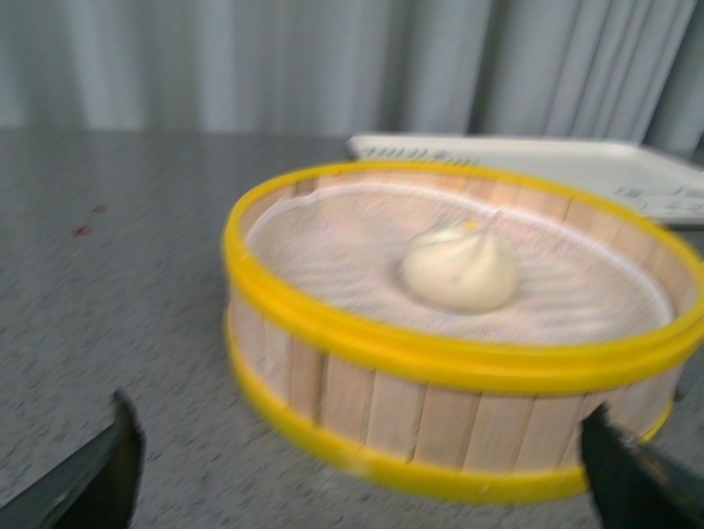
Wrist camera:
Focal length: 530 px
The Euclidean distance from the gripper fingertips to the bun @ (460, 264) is 6.6 inches.
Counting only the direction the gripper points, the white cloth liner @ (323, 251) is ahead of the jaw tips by 8.3 inches.
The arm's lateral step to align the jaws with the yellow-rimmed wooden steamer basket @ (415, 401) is 1.1 inches to the right.
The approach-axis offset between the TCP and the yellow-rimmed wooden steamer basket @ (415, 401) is 2.5 inches.
